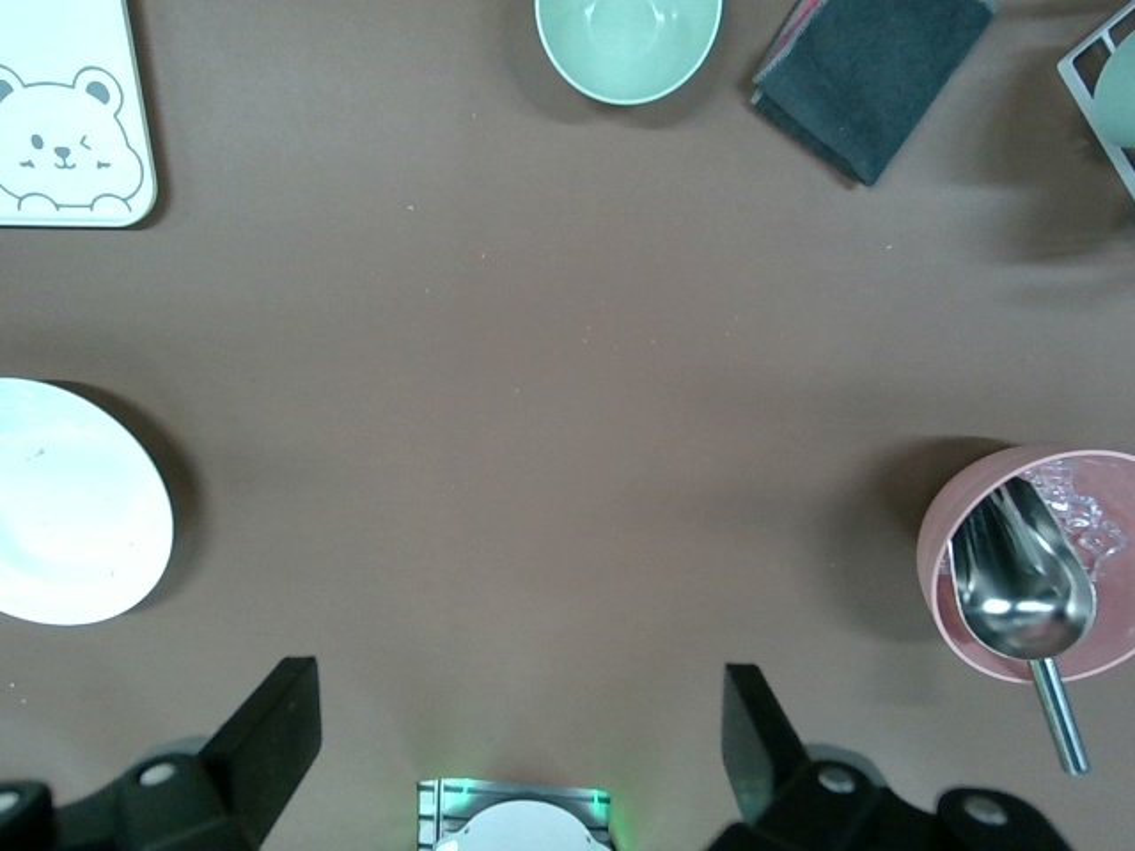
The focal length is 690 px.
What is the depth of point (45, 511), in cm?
59.6
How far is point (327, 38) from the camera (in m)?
0.496
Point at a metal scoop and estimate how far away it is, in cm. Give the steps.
Position in the image: (1022, 594)
Edges: (1003, 655), (1093, 595)
Apparent span = sqrt((1093 - 1003)**2 + (655 - 595)**2) = 108 px
Physical span ~ 8.1 cm
Depth = focal length * physical span / apparent span = 690 * 8.1 / 108 = 51.8 cm
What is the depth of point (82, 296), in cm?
55.1
